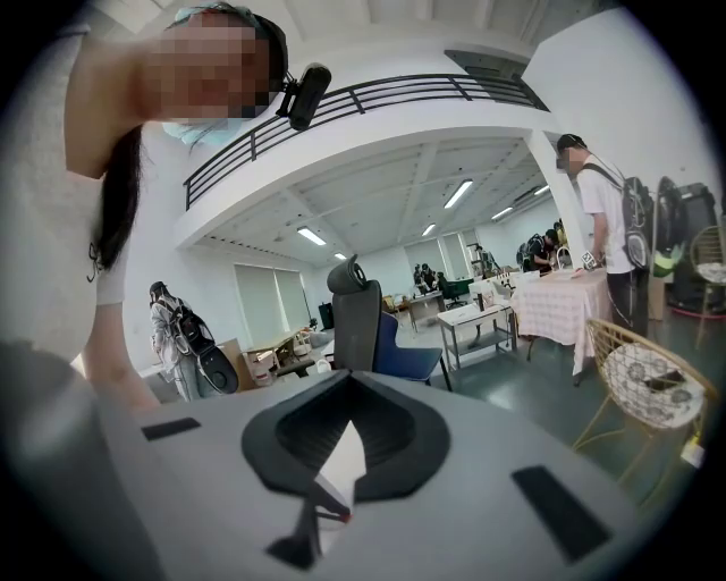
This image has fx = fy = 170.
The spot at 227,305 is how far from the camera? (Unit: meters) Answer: Roughly 2.65 m from the viewpoint.
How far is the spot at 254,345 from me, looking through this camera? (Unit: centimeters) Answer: The camera is 299 cm from the spot at 254,345.
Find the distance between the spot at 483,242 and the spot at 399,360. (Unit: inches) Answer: I'd say 208 in.
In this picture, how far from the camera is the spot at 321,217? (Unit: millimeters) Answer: The depth is 3105 mm.
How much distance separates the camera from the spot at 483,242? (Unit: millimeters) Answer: 4474 mm or so.
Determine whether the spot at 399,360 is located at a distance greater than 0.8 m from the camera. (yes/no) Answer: yes
